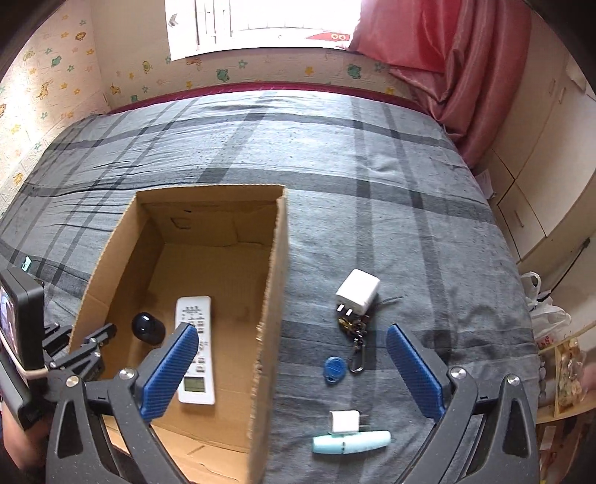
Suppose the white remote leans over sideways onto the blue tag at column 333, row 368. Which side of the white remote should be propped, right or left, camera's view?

right

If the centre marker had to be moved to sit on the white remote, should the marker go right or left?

left

